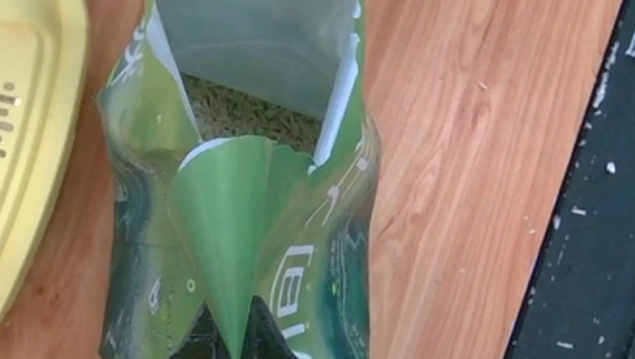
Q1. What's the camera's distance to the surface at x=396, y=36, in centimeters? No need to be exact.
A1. About 42 cm.

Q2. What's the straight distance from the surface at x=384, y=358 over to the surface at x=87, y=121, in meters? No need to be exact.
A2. About 0.23 m.

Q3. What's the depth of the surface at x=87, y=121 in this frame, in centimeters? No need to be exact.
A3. About 41 cm.

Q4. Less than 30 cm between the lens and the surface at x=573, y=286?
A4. No.

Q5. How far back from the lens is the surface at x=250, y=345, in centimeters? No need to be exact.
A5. About 11 cm.

